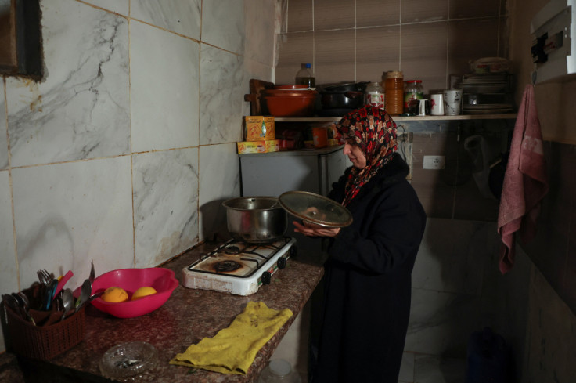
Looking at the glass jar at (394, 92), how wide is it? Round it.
Something like 8 cm.
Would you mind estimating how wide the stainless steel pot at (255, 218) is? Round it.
Around 24 cm across.
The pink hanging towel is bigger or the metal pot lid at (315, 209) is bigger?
It'd be the pink hanging towel.
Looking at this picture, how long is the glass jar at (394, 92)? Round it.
I'd guess 22 cm.
